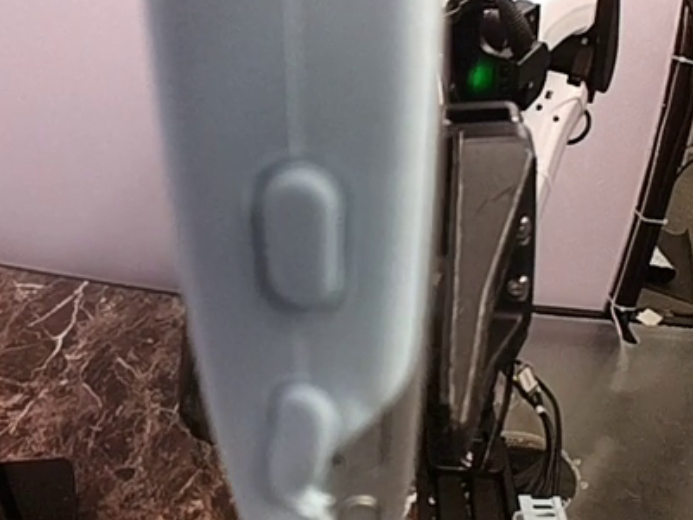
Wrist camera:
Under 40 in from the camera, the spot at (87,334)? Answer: Yes
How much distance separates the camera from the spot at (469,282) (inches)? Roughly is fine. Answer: 5 in
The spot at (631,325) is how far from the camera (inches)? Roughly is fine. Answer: 29 in
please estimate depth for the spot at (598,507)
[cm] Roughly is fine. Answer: 46 cm
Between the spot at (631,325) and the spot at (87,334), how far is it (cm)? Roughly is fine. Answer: 69 cm
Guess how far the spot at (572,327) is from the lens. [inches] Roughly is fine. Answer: 29 in
